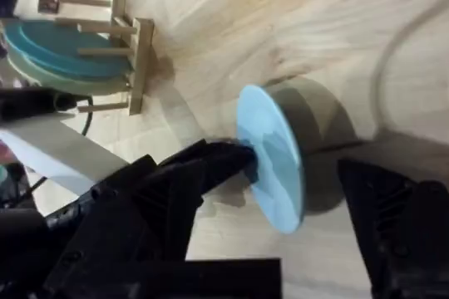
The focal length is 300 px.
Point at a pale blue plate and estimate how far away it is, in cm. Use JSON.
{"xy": [270, 158], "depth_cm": 23.7}
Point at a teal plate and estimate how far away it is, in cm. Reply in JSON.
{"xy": [50, 41], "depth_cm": 30.9}
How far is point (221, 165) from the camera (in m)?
0.246
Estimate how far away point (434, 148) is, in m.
0.179
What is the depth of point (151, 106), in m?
0.382
